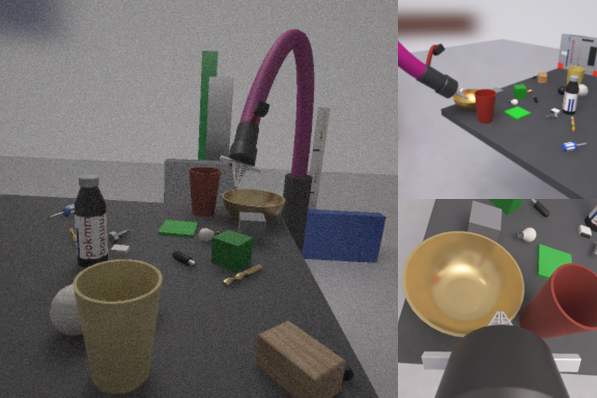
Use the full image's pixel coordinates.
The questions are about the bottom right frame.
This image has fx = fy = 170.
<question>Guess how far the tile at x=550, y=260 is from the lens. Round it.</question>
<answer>approximately 32 cm</answer>
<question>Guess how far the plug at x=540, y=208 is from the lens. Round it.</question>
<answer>approximately 37 cm</answer>
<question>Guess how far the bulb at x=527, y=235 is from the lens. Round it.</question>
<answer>approximately 31 cm</answer>
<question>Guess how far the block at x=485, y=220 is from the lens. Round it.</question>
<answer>approximately 26 cm</answer>
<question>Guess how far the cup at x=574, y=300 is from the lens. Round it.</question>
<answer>approximately 22 cm</answer>
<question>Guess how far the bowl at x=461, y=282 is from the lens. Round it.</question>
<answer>approximately 25 cm</answer>
